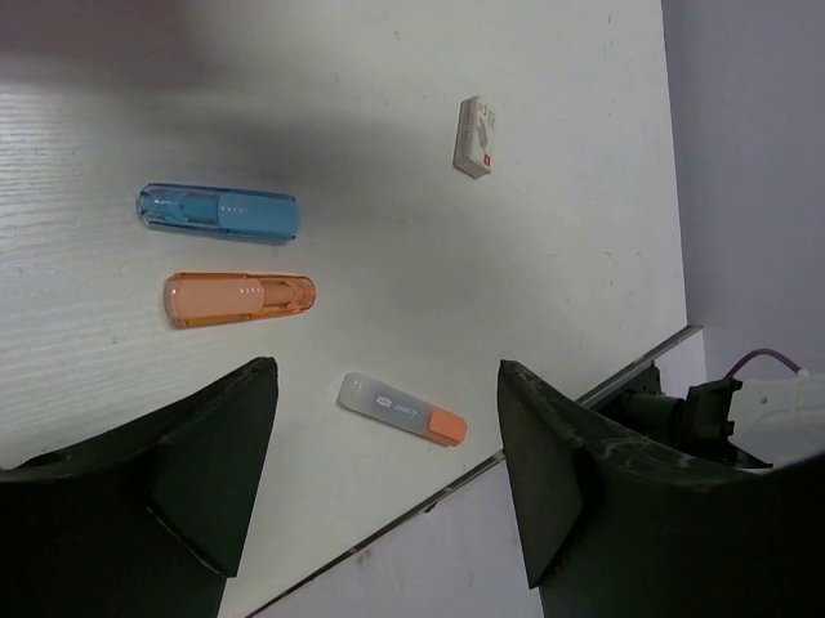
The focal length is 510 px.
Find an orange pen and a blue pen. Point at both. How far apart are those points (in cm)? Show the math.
Orange pen: pixel (199, 299), depth ≈ 25.6 cm
Blue pen: pixel (230, 213), depth ≈ 26.6 cm
Difference across the image ≈ 4.7 cm
Depth difference = 26.6 − 25.6 = 1.0 cm
Total distance = √(difference across the image² + depth difference²) = √(4.7² + 1.0²) = 4.8 cm
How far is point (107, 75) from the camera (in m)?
0.24
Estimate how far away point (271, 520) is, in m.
0.30
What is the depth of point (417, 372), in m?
0.38
